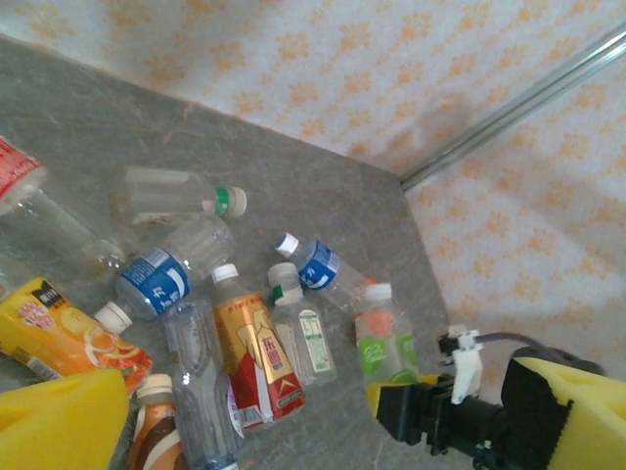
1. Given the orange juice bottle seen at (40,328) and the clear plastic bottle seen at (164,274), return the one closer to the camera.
The orange juice bottle
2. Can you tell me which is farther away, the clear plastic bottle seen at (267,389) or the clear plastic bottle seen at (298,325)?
The clear plastic bottle seen at (298,325)
